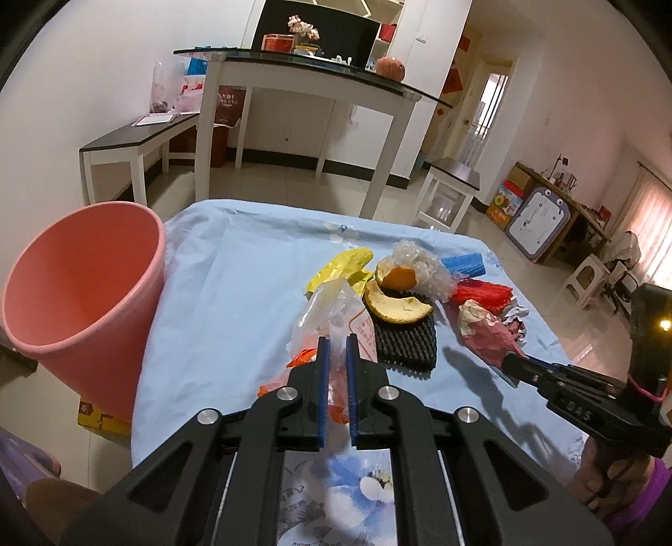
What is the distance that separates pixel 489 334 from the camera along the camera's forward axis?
200 millimetres

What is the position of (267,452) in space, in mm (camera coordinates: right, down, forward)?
(-17, 42, 50)

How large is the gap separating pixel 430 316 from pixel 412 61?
203.6cm

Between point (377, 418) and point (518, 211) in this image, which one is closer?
point (377, 418)

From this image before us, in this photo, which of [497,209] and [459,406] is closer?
[459,406]

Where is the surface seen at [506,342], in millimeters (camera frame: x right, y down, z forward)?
(149, 58, 186)

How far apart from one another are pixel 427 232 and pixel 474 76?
347.4 centimetres

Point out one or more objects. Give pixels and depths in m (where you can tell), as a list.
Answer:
- yellow wrapper [340,269]: 0.252 m
- blue cloth [235,294]: 0.222 m
- clear plastic bag [332,306]
- pink bin [84,285]

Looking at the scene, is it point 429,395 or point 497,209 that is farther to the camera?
point 497,209

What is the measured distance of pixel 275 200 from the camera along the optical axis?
4.536ft

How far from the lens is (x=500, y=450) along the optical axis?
4.5cm

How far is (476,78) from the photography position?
222.7 centimetres

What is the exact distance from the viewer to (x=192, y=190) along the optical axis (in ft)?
4.114

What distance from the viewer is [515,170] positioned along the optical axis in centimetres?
203.3

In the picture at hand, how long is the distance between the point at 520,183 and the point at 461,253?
245.8 cm

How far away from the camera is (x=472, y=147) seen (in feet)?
8.683

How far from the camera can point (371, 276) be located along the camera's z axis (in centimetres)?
29.4

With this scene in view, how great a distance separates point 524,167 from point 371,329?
2.838 metres
